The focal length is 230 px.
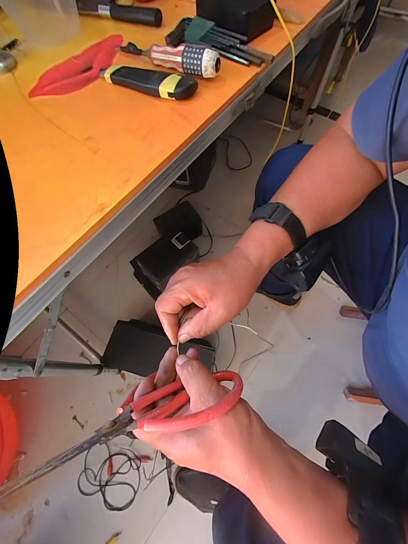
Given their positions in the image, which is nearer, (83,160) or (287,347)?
(83,160)

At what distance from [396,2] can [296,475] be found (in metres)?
1.882

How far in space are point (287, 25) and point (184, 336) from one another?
52.0cm

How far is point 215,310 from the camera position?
23.7 centimetres

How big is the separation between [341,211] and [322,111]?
36.68 inches

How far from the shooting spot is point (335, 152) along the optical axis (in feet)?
0.837

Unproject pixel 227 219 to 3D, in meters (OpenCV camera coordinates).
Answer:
(0.101, -0.223, 0.984)

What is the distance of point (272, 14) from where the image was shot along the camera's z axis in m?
0.370

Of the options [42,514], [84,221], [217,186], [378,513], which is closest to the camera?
[378,513]

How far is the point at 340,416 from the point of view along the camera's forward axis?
2.058 feet

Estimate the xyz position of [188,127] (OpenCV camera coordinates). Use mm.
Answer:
(-21, -193, 307)

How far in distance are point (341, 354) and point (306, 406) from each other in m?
0.182

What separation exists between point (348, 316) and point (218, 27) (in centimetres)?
76.0

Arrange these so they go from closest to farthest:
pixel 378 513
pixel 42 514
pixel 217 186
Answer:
pixel 378 513 → pixel 42 514 → pixel 217 186

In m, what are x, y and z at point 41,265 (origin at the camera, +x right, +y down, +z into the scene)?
(-0.164, -0.007, 0.233)

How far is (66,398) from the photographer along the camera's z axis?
658 millimetres

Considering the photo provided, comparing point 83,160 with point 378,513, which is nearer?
point 378,513

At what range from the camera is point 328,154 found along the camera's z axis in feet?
0.850

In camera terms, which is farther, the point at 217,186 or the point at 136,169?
the point at 217,186

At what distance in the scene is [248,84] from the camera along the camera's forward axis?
0.349 metres

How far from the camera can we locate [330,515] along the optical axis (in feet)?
0.551

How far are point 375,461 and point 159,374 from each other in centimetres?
22.1

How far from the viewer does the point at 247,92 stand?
35.4 centimetres
